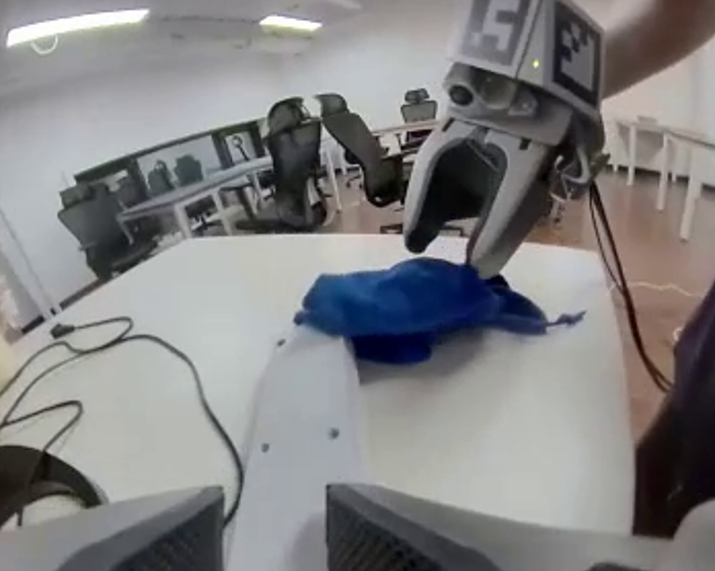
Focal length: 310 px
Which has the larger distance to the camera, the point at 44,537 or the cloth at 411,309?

The cloth at 411,309 is the farther one.

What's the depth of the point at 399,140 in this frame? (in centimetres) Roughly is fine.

It's 420 cm away.

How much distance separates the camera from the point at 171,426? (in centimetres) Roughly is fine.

Estimated at 19 cm.

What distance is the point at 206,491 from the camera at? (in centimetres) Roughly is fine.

The camera is 8 cm from the point at 206,491.

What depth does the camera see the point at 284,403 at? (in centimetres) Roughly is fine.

Estimated at 19 cm.

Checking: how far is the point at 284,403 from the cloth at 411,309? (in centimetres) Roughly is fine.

11 cm

